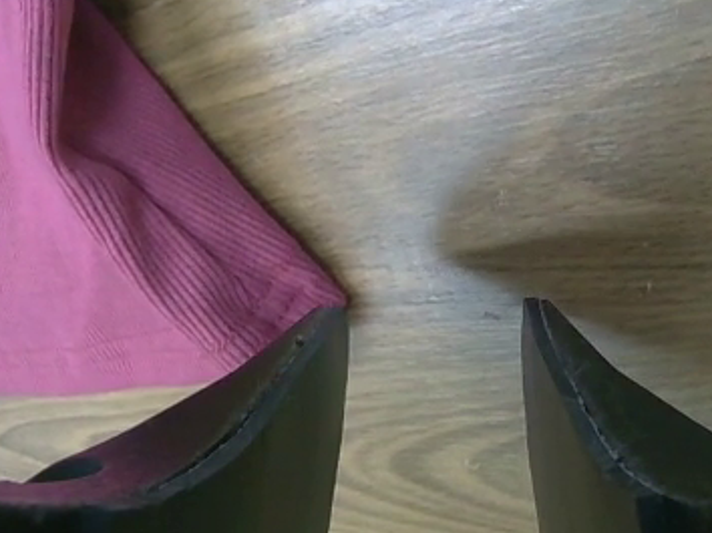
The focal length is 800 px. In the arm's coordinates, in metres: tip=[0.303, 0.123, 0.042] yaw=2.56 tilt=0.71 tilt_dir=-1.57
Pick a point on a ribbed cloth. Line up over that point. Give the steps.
Ribbed cloth: at (29, 230)
Spot straight below the gripper: (469, 288)
Offset right in the picture ≈ -0.116 m
Offset up in the picture ≈ 0.002 m
Picture right, in the arm's axes = (cos(yaw), sin(yaw)) = (cos(2.56), sin(2.56)) = (-0.836, 0.549)
Picture up, in the arm's axes = (-sin(yaw), cos(yaw)) = (-0.549, -0.836)
Move = offset right × picture right + offset up × picture up = -0.116 × (-0.836, 0.549) + 0.002 × (-0.549, -0.836) = (0.096, -0.065) m
New position = tip + move = (0.303, 0.123) + (0.096, -0.065) = (0.399, 0.058) m
Length of the move = √(0.096² + (-0.065)²) = 0.116 m
Lined up before the move (within 0.02 m)? 0.116 ≥ 0.02, so no
